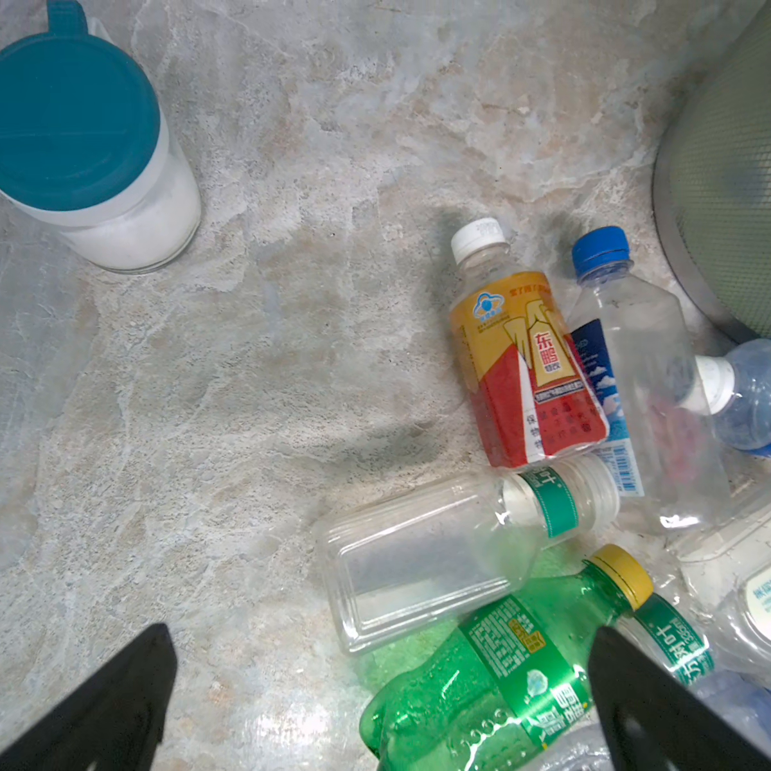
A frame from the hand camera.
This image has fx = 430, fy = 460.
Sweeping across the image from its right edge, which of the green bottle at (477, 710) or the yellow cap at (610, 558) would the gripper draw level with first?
the yellow cap

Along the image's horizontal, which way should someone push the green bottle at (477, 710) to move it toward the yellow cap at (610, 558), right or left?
right

